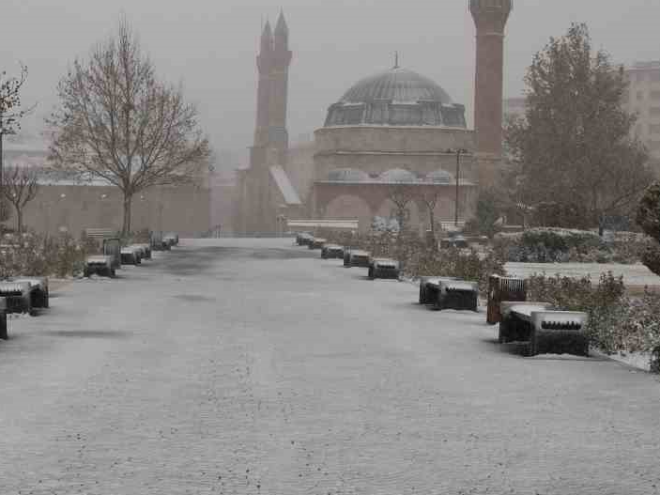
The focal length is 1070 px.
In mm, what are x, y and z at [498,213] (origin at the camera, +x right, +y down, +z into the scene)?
(8759, -1806, 57369)

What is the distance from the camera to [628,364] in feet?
42.3

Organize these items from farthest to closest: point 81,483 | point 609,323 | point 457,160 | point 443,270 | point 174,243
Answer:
1. point 457,160
2. point 174,243
3. point 443,270
4. point 609,323
5. point 81,483

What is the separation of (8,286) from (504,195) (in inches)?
1953

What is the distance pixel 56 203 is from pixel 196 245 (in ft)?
82.5

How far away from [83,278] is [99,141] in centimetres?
1679

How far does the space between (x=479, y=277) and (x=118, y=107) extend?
20999 millimetres

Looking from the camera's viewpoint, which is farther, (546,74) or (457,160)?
(457,160)

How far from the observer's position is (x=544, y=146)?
52036 millimetres

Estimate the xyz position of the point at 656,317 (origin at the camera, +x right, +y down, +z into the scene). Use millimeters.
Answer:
(4506, 951, 15404)

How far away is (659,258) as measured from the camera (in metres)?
22.2

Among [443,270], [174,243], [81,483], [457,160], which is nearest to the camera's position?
[81,483]

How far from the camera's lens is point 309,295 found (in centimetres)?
2185

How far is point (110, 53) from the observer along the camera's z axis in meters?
42.1

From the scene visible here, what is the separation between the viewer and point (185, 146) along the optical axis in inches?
1818

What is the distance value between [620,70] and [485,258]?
1104 inches

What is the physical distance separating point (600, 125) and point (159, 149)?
21358 mm

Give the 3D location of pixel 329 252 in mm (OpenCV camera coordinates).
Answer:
(-56, 151, 37511)

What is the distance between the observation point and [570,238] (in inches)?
1466

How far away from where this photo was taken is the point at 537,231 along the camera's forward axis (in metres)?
37.5

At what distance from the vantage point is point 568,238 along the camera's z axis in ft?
122

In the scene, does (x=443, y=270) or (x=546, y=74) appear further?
(x=546, y=74)
